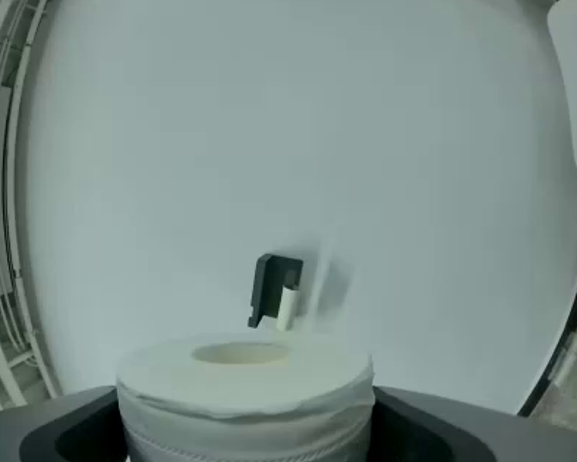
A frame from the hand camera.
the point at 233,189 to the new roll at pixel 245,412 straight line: 24.2 cm
